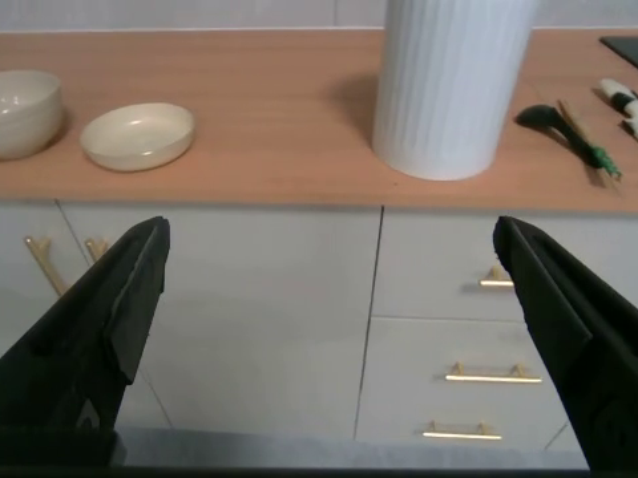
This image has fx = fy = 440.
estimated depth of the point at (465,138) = 41.4 cm
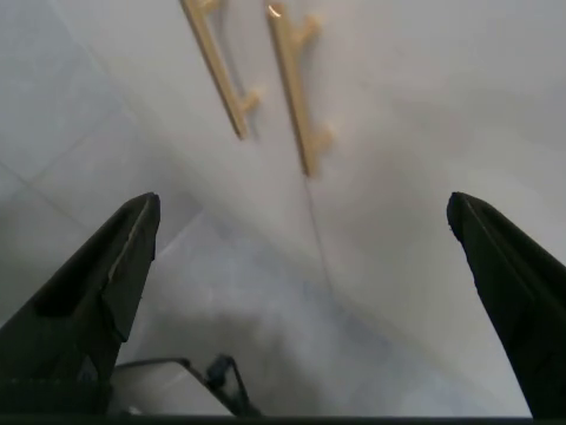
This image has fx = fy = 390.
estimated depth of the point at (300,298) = 82.0 cm
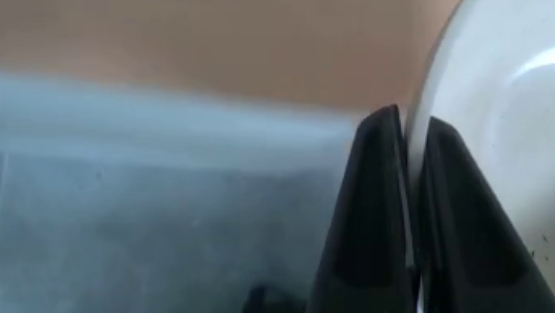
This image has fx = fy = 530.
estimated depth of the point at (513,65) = 16.3 cm
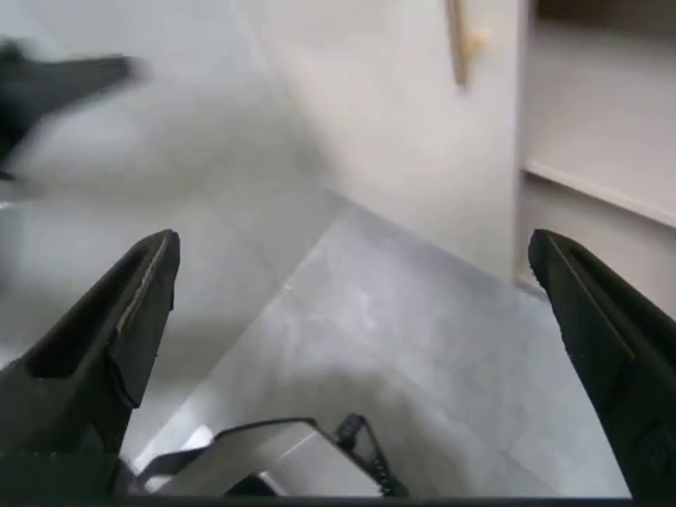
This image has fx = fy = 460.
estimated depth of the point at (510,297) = 86.2 cm
